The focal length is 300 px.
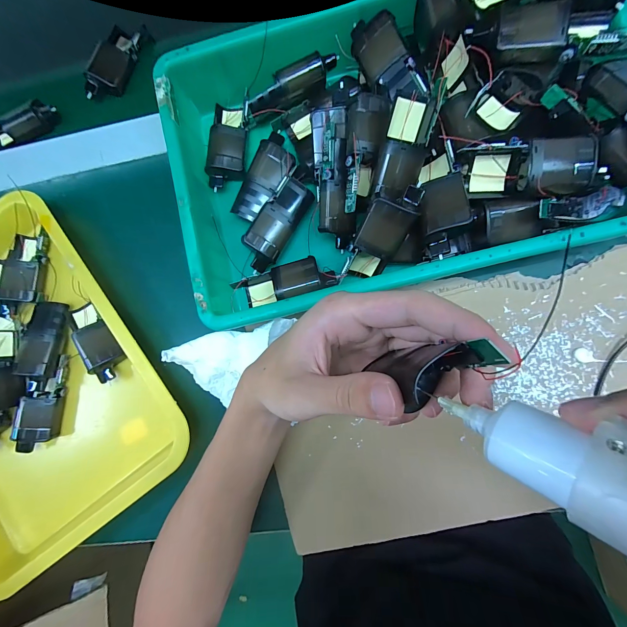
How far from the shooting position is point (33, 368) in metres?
0.286

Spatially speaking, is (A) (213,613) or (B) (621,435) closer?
(B) (621,435)

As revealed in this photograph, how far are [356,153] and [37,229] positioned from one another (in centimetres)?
33.5

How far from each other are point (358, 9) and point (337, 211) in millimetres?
166

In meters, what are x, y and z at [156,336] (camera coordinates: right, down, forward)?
(-0.153, 0.022, 0.288)

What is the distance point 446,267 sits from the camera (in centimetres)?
22.5

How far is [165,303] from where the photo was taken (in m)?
0.300

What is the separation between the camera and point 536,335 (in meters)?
0.266

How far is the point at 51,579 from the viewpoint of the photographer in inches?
13.33

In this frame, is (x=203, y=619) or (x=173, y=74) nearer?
(x=203, y=619)

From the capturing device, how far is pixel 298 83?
281 millimetres

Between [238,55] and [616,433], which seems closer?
[616,433]

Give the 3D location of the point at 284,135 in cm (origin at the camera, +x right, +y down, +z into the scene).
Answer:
(-2.9, -17.9, 30.5)

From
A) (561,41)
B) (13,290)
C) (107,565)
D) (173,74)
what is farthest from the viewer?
(107,565)

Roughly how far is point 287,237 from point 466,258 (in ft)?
0.506

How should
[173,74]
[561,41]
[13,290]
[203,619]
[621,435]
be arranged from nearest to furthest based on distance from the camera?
[621,435], [561,41], [203,619], [173,74], [13,290]

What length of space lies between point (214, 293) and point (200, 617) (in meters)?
0.256

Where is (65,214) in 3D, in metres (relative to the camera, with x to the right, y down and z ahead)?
(-0.282, -0.113, 0.338)

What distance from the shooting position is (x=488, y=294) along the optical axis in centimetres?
27.5

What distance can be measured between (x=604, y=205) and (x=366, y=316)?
217 mm

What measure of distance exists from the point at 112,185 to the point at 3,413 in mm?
266

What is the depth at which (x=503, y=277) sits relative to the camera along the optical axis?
27.6cm

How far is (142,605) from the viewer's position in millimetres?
228
